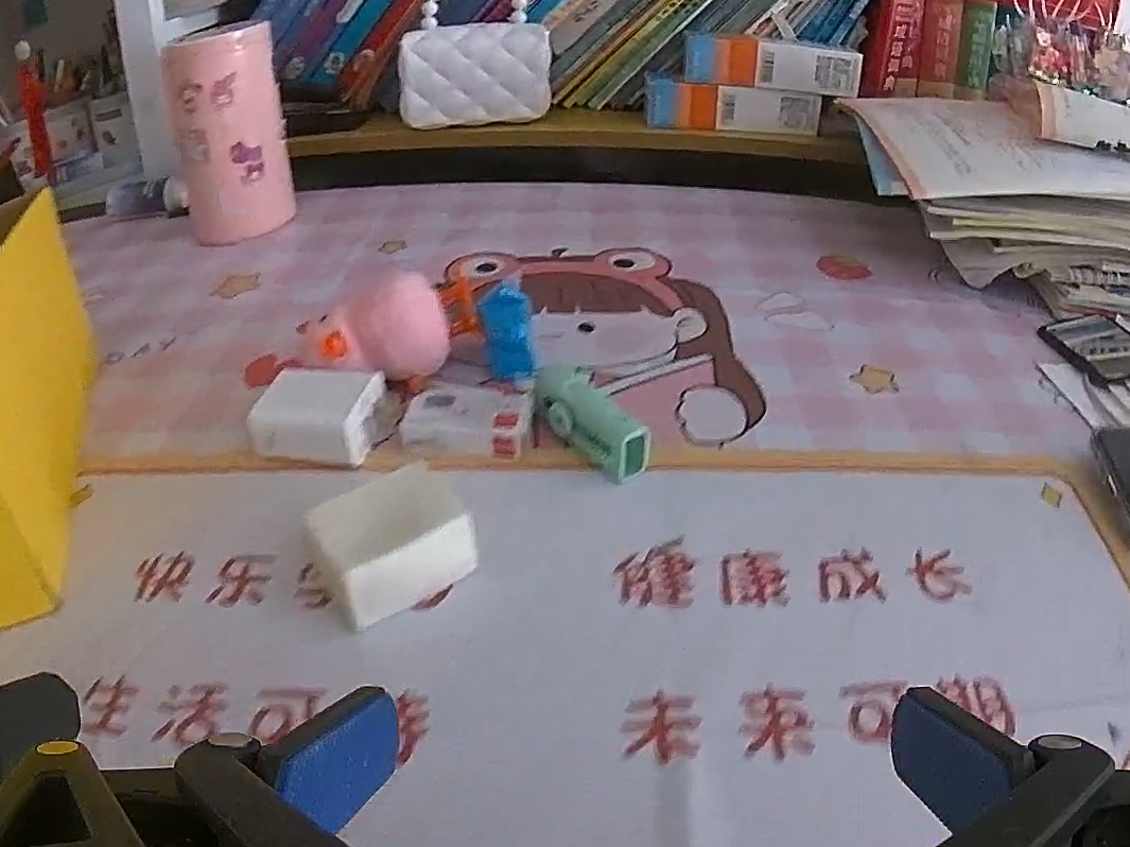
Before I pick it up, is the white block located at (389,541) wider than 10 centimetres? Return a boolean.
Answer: false
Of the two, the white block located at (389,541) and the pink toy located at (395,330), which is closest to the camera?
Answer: the white block
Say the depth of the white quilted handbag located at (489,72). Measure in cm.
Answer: 56.2 centimetres
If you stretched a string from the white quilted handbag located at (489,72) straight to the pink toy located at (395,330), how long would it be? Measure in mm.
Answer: 344 millimetres
